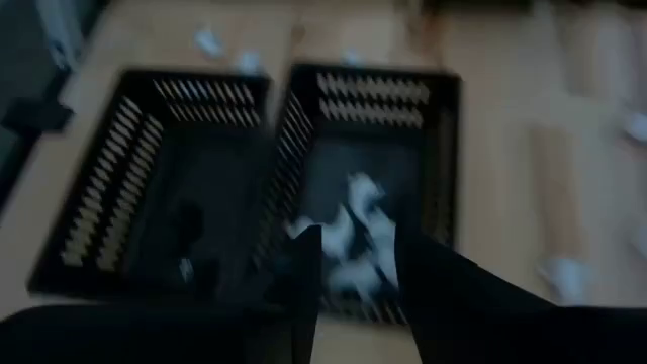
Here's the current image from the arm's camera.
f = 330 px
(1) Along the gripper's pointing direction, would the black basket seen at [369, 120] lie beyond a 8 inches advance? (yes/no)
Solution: No
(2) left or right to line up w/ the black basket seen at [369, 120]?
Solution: The black basket seen at [369, 120]? right.
